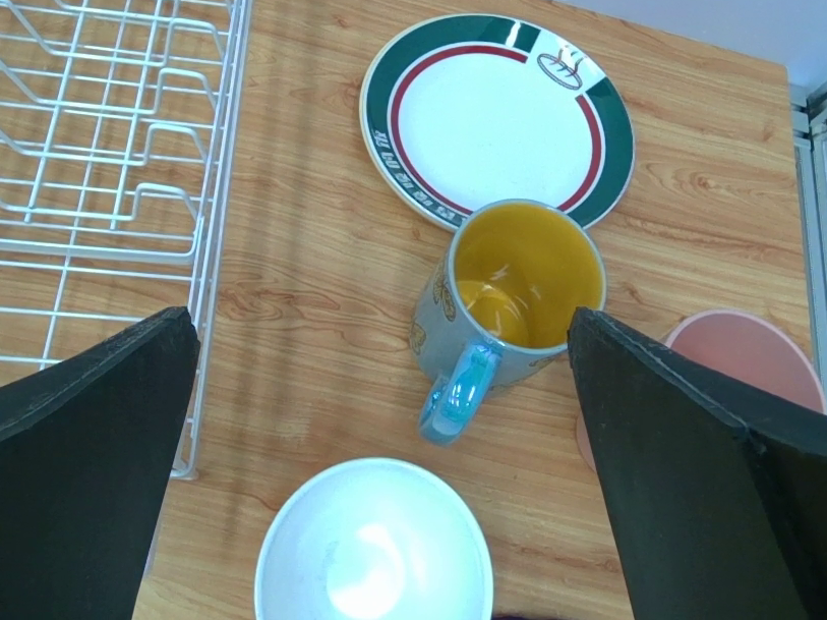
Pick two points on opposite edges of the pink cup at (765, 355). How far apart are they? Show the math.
True span ≈ 7.2 cm
Edges: (683, 320), (818, 378)
Span in the image = √((818 − 683)² + (378 − 320)²) = 147 px
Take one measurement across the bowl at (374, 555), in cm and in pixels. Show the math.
True span ≈ 11.0 cm
Edges: (264, 539), (483, 539)
Span in the image = 483 − 264 = 219 px
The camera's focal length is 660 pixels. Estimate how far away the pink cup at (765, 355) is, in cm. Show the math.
Depth = focal length × true span ÷ span in the image = 660 × 7.2 ÷ 147 = 32.3 cm
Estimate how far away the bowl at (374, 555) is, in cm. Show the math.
Depth = focal length × true span ÷ span in the image = 660 × 11.0 ÷ 219 = 33.2 cm
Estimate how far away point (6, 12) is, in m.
0.487
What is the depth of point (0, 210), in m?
0.423
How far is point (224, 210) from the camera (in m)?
0.385
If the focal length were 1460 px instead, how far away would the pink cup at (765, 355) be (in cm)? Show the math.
Depth = focal length × true span ÷ span in the image = 1460 × 7.2 ÷ 147 = 71.5 cm
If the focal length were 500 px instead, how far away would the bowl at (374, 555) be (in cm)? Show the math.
Depth = focal length × true span ÷ span in the image = 500 × 11.0 ÷ 219 = 25.1 cm
